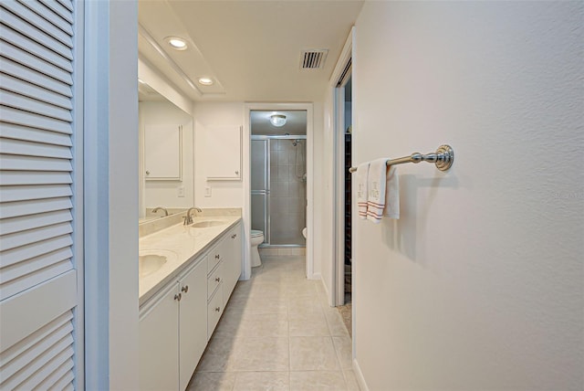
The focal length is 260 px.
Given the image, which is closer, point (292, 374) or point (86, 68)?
point (86, 68)

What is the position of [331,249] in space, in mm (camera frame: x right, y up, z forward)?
(399, -545, 2580)

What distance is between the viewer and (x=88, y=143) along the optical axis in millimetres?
565

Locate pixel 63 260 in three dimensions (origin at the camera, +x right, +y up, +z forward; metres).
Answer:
(-0.47, -0.13, 0.53)

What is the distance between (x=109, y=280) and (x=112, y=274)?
1 cm

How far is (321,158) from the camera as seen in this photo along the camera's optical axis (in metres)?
3.22

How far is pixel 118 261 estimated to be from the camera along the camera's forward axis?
62 centimetres

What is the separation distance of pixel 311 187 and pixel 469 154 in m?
2.63

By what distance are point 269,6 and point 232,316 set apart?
2381mm

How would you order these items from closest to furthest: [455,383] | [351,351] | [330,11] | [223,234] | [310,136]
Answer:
1. [455,383]
2. [330,11]
3. [351,351]
4. [223,234]
5. [310,136]

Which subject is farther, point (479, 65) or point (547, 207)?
point (479, 65)

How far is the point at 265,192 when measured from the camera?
4.70 meters

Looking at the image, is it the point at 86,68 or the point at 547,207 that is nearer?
the point at 547,207

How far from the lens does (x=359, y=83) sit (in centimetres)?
155

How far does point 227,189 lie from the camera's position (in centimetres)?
324

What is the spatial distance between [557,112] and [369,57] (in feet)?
3.70

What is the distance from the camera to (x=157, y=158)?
2.41 m

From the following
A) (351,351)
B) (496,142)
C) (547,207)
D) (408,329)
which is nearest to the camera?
(547,207)

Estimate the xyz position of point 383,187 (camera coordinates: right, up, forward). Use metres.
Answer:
(0.35, 0.03, 0.97)

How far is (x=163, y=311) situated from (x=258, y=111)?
291 cm

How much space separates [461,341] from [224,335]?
1.83 meters

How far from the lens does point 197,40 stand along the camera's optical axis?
6.06ft

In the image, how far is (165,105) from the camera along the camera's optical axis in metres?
2.45
